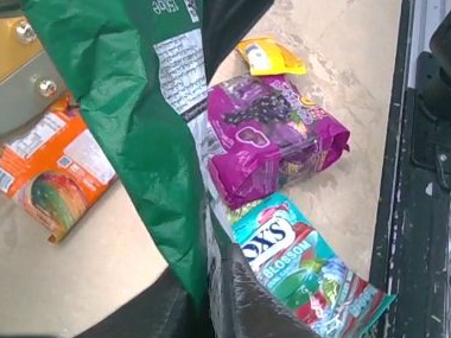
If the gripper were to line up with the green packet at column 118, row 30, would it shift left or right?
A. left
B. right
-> A. left
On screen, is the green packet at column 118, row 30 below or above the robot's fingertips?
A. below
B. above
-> B. above
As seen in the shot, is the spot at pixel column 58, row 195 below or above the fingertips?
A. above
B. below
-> A. above
